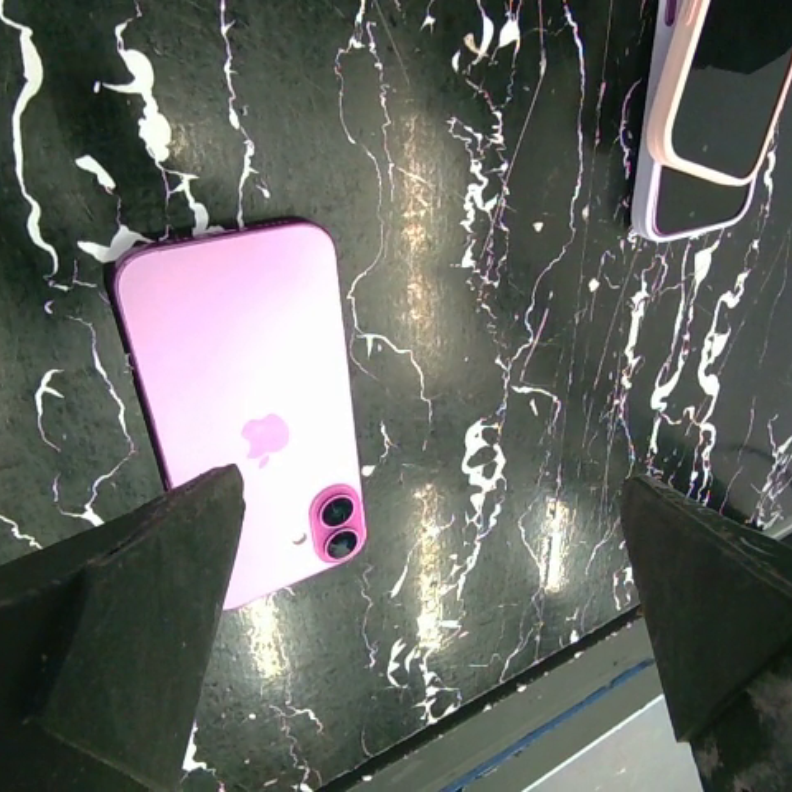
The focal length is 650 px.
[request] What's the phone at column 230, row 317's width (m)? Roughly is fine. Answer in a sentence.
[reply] A grasp on the phone at column 230, row 317 requires a jaw opening of about 0.07 metres.
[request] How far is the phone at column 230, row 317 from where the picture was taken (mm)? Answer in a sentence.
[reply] The phone at column 230, row 317 sits 209 millimetres from the camera.
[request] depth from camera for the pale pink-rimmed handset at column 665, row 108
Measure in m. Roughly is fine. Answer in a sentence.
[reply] The pale pink-rimmed handset at column 665, row 108 has a depth from the camera of 0.25 metres.
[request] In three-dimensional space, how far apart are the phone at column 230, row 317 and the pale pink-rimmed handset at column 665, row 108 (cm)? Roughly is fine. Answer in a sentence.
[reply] The estimated distance from the pale pink-rimmed handset at column 665, row 108 to the phone at column 230, row 317 is 18 centimetres.
